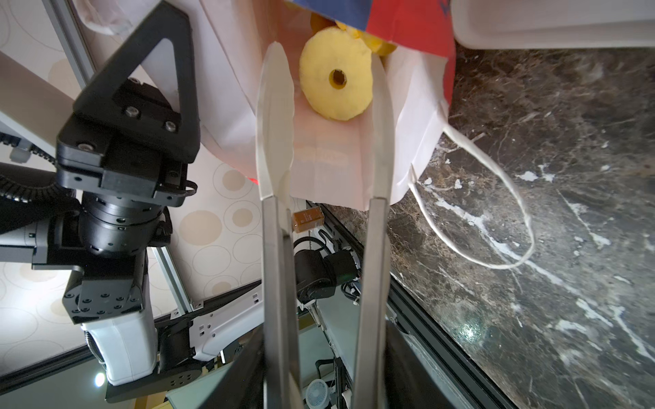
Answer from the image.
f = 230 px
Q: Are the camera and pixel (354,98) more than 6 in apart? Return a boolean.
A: True
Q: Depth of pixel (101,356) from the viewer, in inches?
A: 11.0 in.
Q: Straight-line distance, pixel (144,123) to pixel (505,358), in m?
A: 0.374 m.
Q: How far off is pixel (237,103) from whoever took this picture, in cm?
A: 17.5 cm.
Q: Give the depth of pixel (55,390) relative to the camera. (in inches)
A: 22.9 in.
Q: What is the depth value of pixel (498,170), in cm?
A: 19.4 cm.
